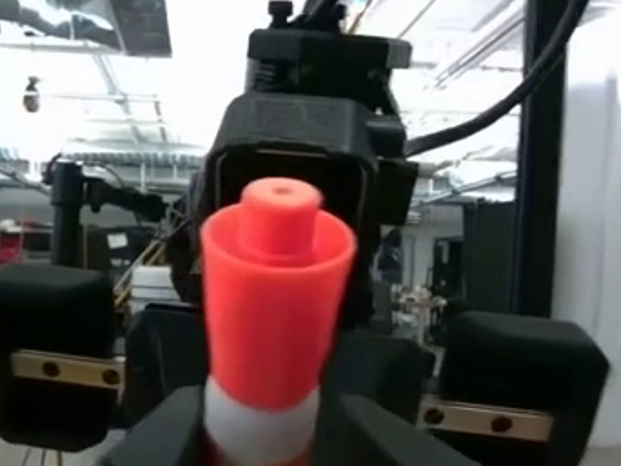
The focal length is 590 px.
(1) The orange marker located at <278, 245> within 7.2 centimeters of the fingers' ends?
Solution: yes
